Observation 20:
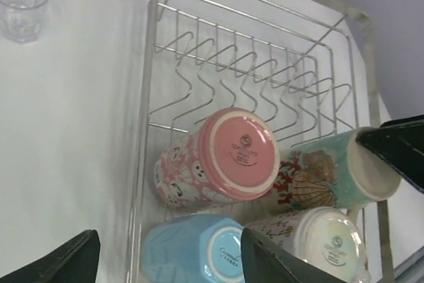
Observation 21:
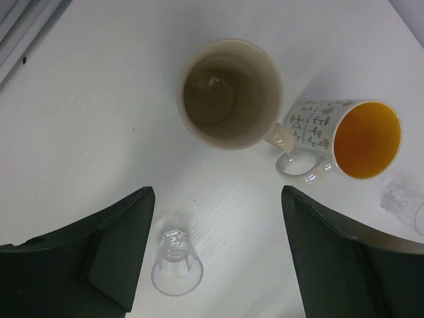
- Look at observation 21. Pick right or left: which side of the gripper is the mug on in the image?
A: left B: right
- B
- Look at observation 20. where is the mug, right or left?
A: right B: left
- A
